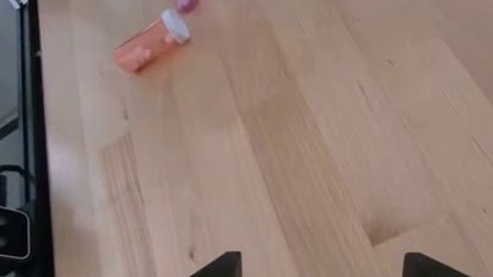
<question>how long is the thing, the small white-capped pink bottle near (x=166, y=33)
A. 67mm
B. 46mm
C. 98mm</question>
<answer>A. 67mm</answer>
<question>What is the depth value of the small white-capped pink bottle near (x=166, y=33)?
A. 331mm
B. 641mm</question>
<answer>A. 331mm</answer>
